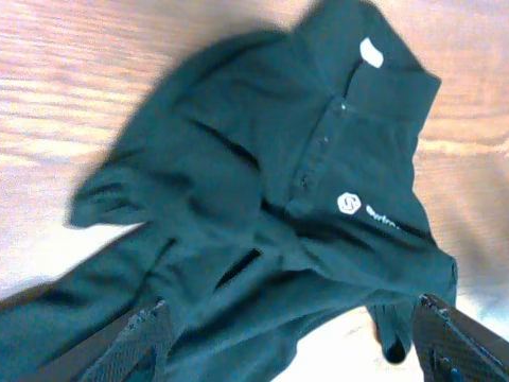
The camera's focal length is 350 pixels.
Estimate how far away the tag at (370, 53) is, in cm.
38.3
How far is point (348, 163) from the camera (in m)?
0.363
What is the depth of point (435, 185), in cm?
40.9
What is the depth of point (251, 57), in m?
0.335
